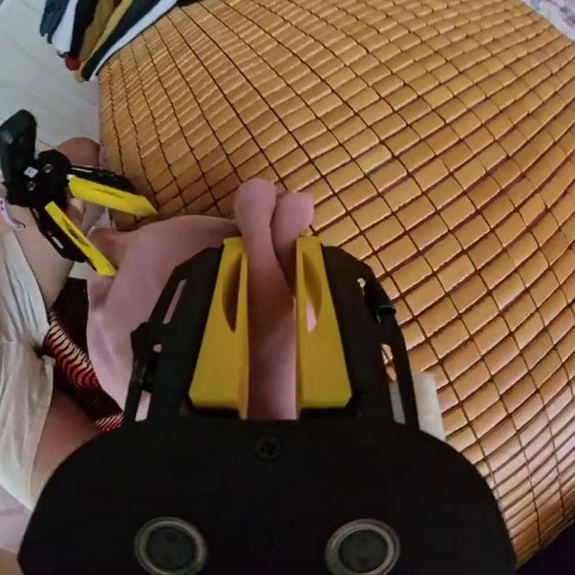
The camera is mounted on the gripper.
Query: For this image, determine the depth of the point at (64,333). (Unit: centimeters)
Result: 37.0
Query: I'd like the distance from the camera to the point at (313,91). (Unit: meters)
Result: 0.268
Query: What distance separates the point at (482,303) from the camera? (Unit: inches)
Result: 8.6
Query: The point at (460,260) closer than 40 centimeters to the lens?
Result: yes
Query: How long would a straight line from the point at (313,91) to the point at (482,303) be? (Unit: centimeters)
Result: 30.4
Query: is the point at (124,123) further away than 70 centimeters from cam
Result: no
